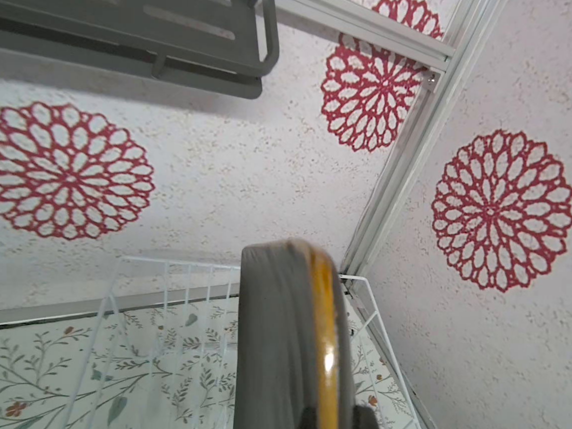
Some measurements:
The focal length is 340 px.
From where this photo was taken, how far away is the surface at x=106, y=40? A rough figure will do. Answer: Around 25 cm.
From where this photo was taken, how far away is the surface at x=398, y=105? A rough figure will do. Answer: Around 52 cm.
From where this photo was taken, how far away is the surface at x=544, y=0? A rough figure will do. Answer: Around 38 cm.
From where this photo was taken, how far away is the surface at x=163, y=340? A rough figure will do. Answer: Around 48 cm.
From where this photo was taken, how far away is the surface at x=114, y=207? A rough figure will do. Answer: Around 48 cm.
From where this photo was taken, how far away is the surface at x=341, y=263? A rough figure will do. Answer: Around 71 cm.
